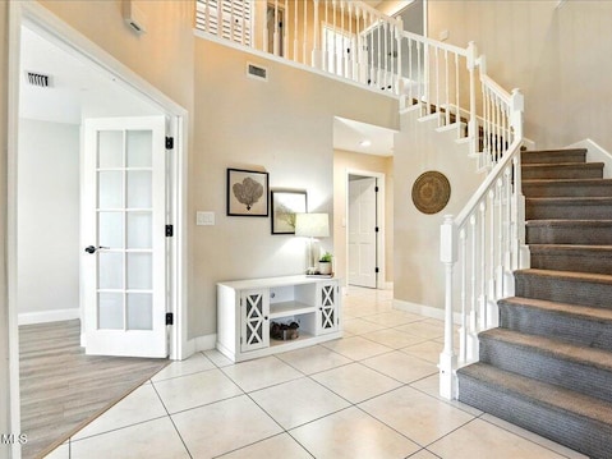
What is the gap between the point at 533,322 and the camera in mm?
2291

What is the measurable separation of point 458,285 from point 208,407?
2.92m

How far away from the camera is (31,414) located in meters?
1.92

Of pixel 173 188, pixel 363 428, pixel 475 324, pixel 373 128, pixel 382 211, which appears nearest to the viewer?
pixel 363 428

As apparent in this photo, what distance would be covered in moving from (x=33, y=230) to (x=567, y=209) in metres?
5.59

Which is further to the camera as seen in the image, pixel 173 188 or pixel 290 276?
pixel 290 276

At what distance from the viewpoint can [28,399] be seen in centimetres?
210

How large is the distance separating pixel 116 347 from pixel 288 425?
1.80 metres

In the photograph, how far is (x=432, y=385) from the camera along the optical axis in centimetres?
237

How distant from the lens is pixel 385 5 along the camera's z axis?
20.7 feet

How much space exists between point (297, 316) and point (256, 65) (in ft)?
8.37

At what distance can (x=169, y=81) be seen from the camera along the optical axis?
2589 millimetres

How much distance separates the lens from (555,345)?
6.70 feet

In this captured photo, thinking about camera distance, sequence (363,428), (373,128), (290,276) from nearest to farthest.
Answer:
(363,428) → (290,276) → (373,128)

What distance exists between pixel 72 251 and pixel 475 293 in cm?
432

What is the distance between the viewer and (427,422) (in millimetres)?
1931

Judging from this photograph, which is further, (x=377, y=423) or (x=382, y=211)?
(x=382, y=211)

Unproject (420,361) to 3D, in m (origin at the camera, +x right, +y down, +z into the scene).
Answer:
(0.94, 1.09, 2.81)

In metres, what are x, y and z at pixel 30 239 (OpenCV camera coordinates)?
(-3.23, 0.12, 3.82)

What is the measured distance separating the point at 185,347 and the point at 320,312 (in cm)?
125

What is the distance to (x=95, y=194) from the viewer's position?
288 centimetres

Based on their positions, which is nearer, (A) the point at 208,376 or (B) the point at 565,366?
(B) the point at 565,366

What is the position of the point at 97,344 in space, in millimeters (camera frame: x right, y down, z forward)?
(-1810, 999, 2853)
